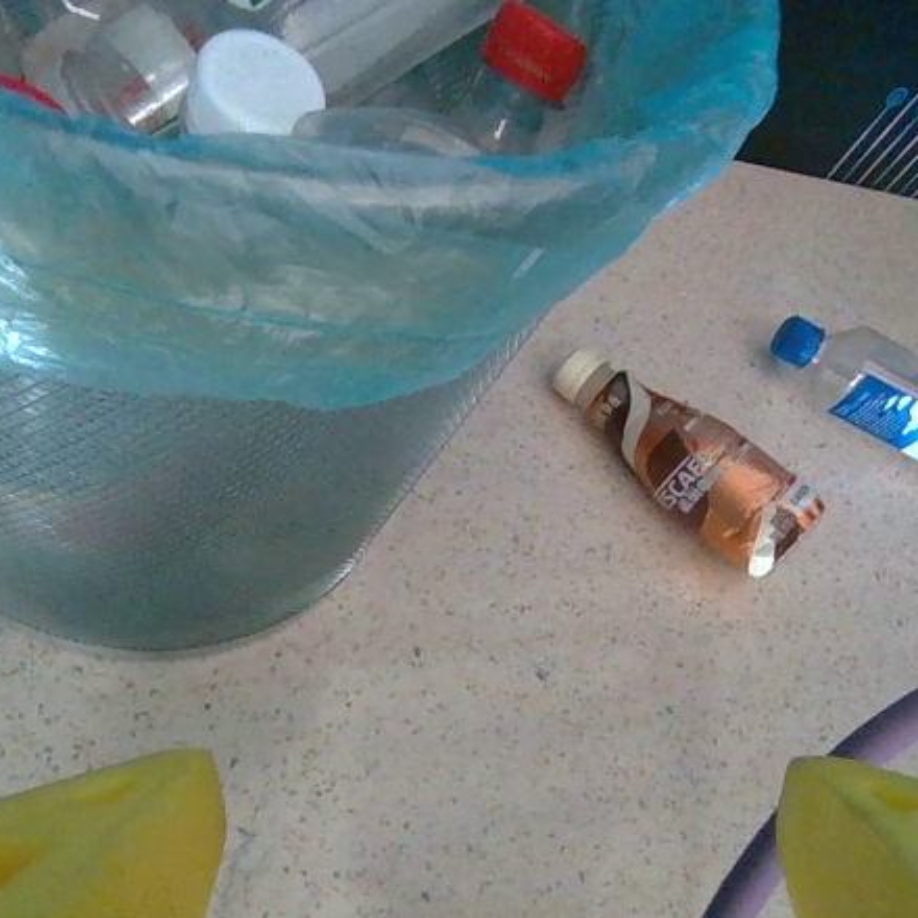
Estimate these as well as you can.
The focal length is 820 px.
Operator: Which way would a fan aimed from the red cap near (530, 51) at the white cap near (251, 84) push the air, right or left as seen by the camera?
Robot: Left.
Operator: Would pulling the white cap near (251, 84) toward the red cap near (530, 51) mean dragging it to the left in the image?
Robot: No.
